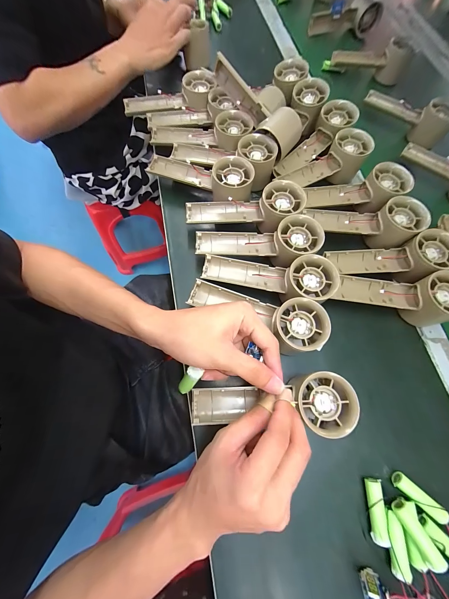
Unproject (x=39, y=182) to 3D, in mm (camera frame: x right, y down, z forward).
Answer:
(-1282, -809, 1590)

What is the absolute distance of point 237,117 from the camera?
35.4cm

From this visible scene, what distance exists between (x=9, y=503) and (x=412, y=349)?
456mm

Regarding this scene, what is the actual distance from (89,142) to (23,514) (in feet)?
2.268

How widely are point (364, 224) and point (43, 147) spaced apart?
7.176ft

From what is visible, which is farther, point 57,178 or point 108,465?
point 57,178

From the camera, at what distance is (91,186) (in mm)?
627

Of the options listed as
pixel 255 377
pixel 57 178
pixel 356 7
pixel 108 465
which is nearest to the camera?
pixel 255 377

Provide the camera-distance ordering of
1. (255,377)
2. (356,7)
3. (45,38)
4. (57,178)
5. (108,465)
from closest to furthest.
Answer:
(255,377), (108,465), (45,38), (356,7), (57,178)

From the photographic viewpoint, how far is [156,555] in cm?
18.9

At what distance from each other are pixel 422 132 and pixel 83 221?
1968 mm

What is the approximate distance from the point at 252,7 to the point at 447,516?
0.960 metres

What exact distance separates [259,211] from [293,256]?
0.089 meters

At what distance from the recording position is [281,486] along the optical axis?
16.2 cm

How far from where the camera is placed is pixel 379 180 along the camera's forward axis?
12.94 inches

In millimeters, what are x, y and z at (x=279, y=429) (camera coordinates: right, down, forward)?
(41, 99, 174)

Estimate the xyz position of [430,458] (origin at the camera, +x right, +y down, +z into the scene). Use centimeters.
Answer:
(22.7, 17.5, 25.3)

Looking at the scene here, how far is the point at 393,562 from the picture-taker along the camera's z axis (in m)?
0.212

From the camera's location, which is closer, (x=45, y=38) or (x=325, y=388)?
(x=325, y=388)

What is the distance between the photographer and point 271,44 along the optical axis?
0.526 m

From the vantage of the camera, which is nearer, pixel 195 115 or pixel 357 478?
pixel 357 478

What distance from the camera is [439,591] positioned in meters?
0.212

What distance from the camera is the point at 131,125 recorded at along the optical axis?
22.26 inches
